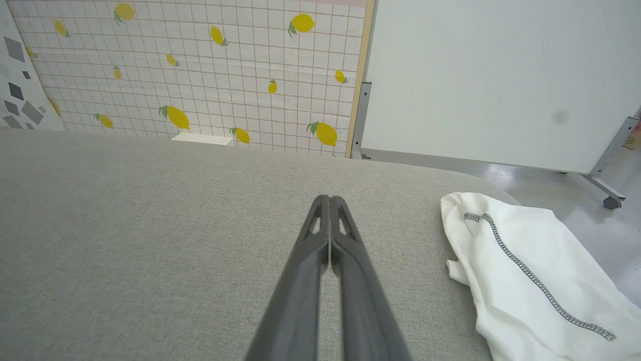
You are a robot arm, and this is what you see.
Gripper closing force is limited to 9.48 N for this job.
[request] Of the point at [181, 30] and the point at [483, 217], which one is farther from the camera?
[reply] the point at [181, 30]
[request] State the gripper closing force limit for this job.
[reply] The gripper closing force is limited to 9.48 N.
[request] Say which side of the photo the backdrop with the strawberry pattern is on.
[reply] The backdrop toward the left has yellow lemons on it, not strawberries.
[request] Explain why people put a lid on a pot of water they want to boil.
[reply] A lid keeps heat and steam in, so the water boils sooner.
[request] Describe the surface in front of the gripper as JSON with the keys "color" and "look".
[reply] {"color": "grey", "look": "flat with a fine speckled texture"}
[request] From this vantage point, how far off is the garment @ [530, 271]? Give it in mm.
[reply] 241 millimetres
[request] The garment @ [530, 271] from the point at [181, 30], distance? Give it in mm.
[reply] 1054 millimetres
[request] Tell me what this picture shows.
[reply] A dark gripper points out over a grey surface with a white cloth item lying on the right, in front of a lemon-patterned backdrop and a plain white board.
